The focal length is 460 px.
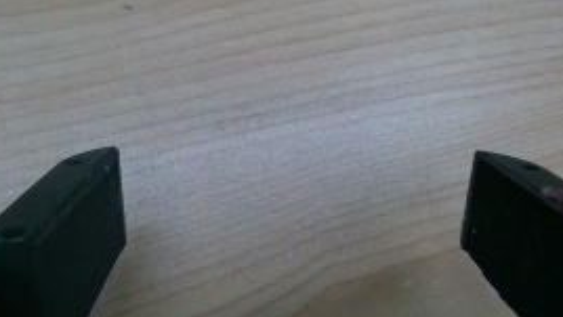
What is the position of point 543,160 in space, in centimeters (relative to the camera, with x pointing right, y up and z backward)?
(7.5, -0.1, -13.6)

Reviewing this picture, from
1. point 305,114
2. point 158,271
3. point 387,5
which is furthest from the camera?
point 387,5

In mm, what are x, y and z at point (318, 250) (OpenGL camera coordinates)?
(9, -23, -114)

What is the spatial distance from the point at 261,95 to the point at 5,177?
2.76 inches

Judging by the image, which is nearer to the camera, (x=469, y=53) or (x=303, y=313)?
(x=303, y=313)

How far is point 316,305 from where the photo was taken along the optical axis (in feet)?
0.357

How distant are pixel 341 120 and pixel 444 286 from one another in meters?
0.051

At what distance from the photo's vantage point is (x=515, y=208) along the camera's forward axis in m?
0.085

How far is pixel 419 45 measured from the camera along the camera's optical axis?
0.146m

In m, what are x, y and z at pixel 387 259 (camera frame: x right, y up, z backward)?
(0.026, -0.025, -0.116)

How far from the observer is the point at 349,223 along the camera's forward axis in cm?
11.8

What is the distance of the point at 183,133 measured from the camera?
0.122 meters

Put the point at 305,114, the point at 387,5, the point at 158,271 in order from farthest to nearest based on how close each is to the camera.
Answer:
the point at 387,5 > the point at 305,114 > the point at 158,271

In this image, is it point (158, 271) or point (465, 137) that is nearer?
point (158, 271)

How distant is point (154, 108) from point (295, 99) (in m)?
0.040

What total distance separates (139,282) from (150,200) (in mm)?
20

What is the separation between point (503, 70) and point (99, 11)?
0.126 m

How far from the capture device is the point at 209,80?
0.129 metres

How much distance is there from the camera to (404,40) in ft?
0.480

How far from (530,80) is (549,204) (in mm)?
85

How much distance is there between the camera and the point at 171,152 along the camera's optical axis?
0.119m

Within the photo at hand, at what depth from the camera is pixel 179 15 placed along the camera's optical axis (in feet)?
0.449

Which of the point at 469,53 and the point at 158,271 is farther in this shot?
the point at 469,53
